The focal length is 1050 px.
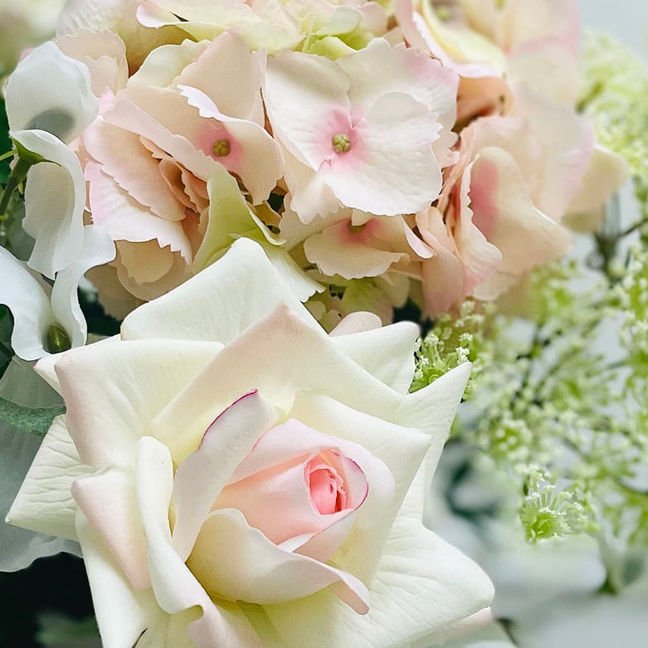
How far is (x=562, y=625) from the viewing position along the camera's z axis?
0.91 meters

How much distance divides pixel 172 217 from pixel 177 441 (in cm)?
9

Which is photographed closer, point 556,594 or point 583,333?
point 583,333

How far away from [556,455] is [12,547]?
0.20m

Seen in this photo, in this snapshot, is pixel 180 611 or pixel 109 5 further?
pixel 109 5

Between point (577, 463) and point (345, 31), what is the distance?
0.20 meters

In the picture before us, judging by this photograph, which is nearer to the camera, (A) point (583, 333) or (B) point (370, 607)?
(B) point (370, 607)

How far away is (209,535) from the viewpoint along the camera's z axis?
28cm

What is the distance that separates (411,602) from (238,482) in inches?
2.3

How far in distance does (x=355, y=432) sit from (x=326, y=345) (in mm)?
24

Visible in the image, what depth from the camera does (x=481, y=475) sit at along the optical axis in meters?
0.60

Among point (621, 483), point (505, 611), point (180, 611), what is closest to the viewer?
point (180, 611)

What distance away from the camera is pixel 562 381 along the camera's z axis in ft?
1.41

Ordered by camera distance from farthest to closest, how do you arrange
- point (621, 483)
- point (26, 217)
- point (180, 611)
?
point (621, 483)
point (26, 217)
point (180, 611)

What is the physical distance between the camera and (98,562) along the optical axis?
0.88 feet

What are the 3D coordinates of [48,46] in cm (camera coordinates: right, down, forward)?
(-8, -8, 31)

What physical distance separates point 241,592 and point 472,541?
60 cm

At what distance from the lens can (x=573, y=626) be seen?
92 cm

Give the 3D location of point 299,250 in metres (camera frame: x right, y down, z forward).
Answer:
(-0.01, -0.03, 0.37)

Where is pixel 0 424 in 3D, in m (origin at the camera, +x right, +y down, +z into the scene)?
(-0.10, 0.03, 0.33)

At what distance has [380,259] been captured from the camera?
13.9 inches

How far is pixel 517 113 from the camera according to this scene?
394 millimetres

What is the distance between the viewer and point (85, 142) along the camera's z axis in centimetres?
33
